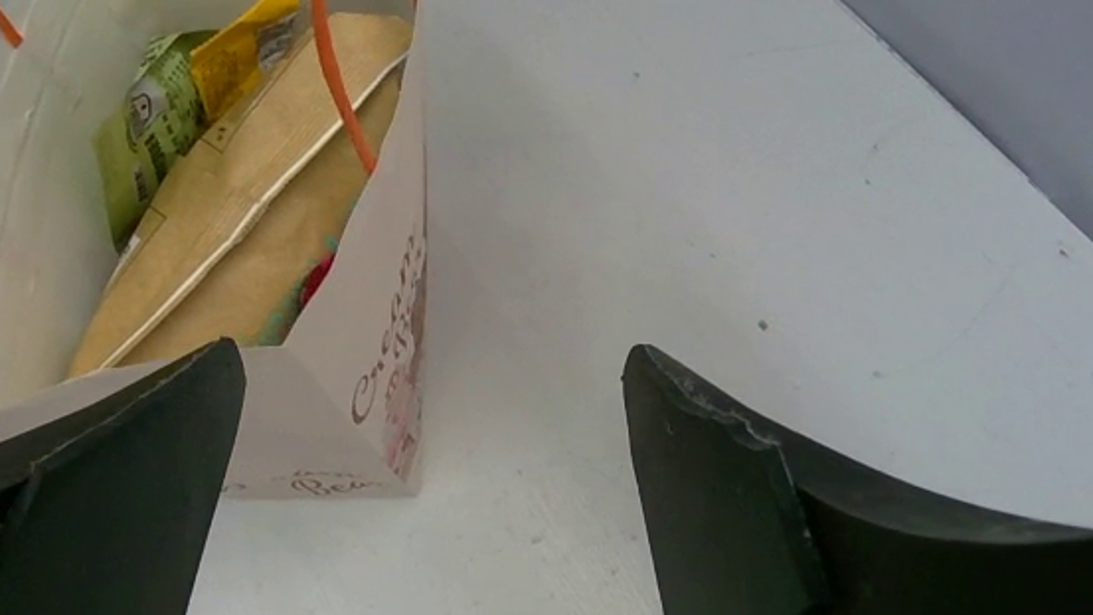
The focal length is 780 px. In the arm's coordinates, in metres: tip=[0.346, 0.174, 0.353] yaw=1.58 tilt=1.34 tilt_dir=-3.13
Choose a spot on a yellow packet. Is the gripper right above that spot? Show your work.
Yellow packet: at (234, 62)
Spot straight below the gripper: (475, 556)
Gap right in the image ≈ -0.103 m
Gap up in the image ≈ 0.188 m
Image right, in the arm's axes = (cos(yaw), sin(yaw)) = (cos(1.58), sin(1.58)) = (-0.009, 1.000)
Image up, in the arm's axes = (-sin(yaw), cos(yaw)) = (-1.000, -0.009)
Move = gap right × image right + gap up × image up = -0.103 × (-0.009, 1.000) + 0.188 × (-1.000, -0.009) = (-0.187, -0.105) m
New position = tip + move = (0.346, 0.174) + (-0.187, -0.105) = (0.159, 0.069) m
Length of the move = √((-0.187)² + (-0.105)²) = 0.214 m
Lined up (within 0.02 m)? 0.214 ≥ 0.02, so no
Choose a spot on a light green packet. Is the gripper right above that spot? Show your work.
Light green packet: at (155, 127)
Spot straight below the gripper: (475, 556)
Gap right in the image ≈ -0.130 m
Gap up in the image ≈ 0.148 m
Image right, in the arm's axes = (cos(yaw), sin(yaw)) = (cos(1.58), sin(1.58)) = (-0.009, 1.000)
Image up, in the arm's axes = (-sin(yaw), cos(yaw)) = (-1.000, -0.009)
Move = gap right × image right + gap up × image up = -0.130 × (-0.009, 1.000) + 0.148 × (-1.000, -0.009) = (-0.147, -0.131) m
New position = tip + move = (0.346, 0.174) + (-0.147, -0.131) = (0.199, 0.043) m
Length of the move = √((-0.147)² + (-0.131)²) = 0.197 m
Lined up (within 0.02 m)? 0.197 ≥ 0.02, so no
